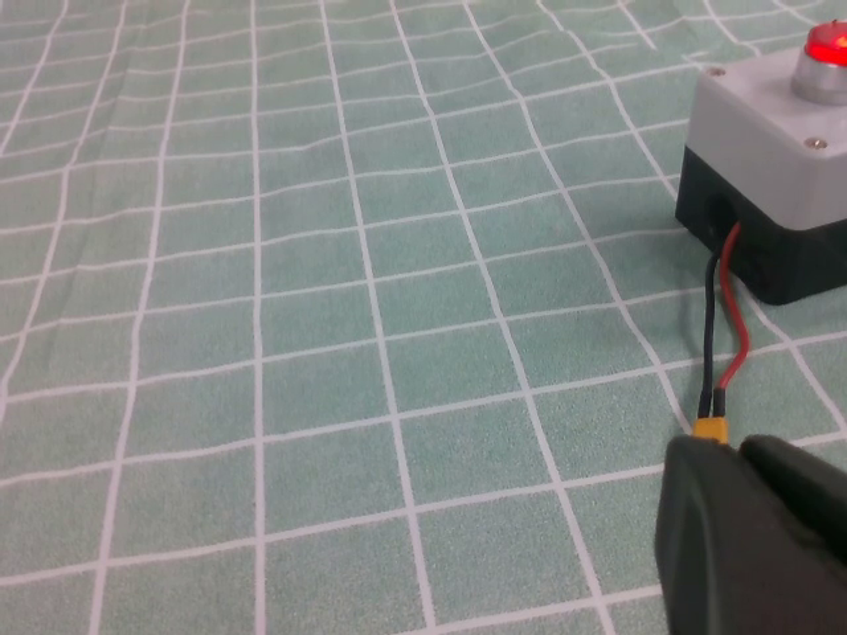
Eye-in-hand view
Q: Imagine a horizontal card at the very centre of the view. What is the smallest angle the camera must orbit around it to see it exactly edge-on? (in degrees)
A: 42°.
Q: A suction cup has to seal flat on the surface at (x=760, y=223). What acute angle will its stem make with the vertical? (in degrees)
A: 88°.
